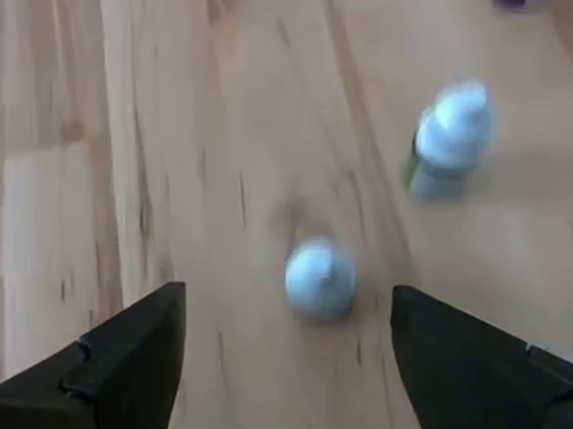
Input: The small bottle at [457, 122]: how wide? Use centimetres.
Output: Around 1.7 cm, I'd say.
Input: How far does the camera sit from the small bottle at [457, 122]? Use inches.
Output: Its depth is about 4.4 in.
